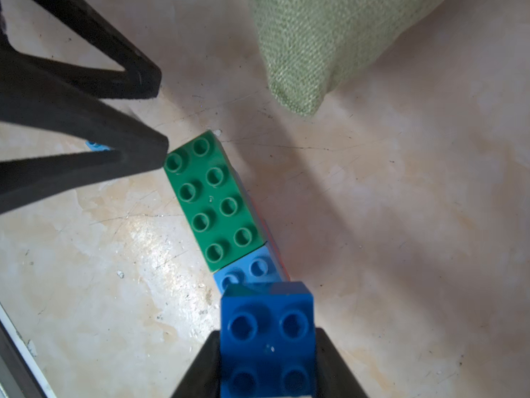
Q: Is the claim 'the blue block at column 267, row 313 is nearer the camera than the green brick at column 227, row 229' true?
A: yes
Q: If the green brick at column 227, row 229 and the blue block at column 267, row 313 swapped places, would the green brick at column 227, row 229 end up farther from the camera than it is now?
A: no
